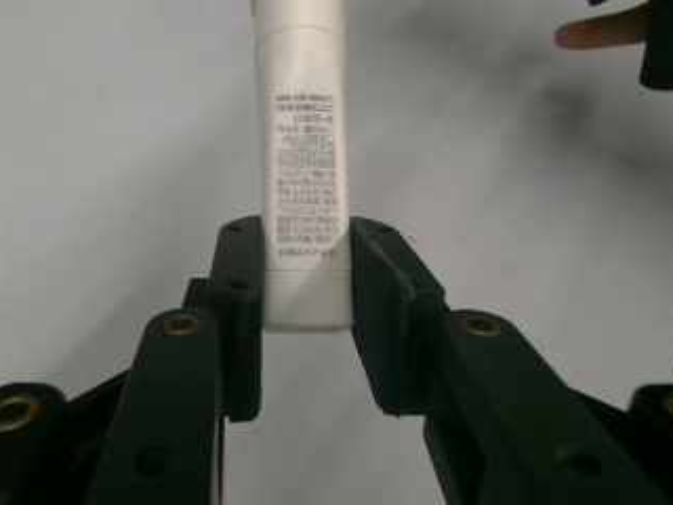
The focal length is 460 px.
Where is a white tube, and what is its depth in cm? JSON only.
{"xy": [306, 158], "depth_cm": 10.3}
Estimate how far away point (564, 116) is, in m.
0.25
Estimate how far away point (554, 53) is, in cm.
27.4
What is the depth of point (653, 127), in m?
0.26
